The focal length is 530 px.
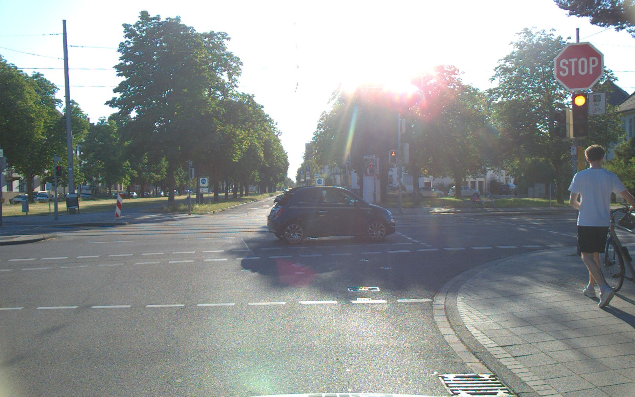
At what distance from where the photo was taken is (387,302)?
7.36m

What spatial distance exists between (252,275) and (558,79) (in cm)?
705

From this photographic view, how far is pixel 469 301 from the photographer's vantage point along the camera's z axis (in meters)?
7.29

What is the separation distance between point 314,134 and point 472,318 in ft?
163

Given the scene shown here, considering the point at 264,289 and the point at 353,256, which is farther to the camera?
the point at 353,256

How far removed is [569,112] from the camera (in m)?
36.2

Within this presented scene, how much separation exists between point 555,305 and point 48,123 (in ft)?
238

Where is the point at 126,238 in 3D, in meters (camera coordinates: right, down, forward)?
(-5.92, 1.24, 16.10)

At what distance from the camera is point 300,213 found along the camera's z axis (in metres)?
13.9

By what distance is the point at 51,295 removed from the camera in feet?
26.0

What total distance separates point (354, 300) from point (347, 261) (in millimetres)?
3673

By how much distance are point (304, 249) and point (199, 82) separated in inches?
1079

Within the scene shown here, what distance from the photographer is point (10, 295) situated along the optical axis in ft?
25.9

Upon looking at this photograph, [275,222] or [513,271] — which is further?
[275,222]

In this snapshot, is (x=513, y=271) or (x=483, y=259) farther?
(x=483, y=259)

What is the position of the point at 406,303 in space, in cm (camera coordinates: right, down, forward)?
(114, 139, 721)

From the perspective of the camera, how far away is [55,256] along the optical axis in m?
12.7

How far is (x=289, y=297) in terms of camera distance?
7608mm

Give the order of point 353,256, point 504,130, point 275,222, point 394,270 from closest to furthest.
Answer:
point 394,270
point 353,256
point 275,222
point 504,130

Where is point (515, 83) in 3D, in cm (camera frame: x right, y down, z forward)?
(1332, -735, 3693)

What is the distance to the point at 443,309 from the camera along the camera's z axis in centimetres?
692

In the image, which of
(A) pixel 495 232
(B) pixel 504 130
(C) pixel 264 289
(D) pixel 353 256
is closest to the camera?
(C) pixel 264 289

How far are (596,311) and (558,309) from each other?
1.32 feet
